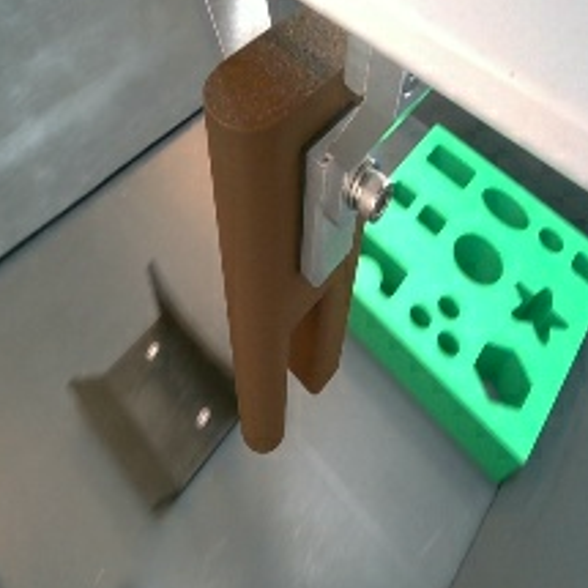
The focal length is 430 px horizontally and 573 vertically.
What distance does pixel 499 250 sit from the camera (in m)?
0.464

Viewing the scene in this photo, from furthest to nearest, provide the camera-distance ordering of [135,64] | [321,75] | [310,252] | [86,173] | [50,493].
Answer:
[135,64] > [86,173] > [50,493] > [310,252] > [321,75]

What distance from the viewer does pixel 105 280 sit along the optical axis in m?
0.463

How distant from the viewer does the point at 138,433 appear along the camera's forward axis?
0.382 meters

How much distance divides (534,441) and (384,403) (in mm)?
131

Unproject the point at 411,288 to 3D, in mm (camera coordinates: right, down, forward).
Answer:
(117, -4, 433)

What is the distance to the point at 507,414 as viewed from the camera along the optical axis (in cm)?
38.3

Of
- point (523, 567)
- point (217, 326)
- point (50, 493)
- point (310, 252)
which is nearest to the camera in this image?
point (310, 252)

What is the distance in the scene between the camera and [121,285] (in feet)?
1.513

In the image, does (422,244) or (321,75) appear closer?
(321,75)

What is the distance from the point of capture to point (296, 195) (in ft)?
0.399

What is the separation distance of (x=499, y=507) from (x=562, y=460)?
0.205 feet

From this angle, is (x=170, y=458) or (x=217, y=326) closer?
(x=170, y=458)

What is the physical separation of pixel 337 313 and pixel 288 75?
0.097m

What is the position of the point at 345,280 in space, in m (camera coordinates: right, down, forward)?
(0.021, -0.004, 0.180)

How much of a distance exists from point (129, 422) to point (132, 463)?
0.135ft

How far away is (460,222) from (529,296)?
0.089m

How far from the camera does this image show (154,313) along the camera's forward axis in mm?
450

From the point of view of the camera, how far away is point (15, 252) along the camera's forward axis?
0.468 metres

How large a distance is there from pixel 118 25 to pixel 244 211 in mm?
517

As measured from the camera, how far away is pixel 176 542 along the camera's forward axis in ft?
1.174

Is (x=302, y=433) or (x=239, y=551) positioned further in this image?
(x=302, y=433)

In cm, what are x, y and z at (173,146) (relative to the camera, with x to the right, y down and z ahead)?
(-16.0, -14.7, 56.0)
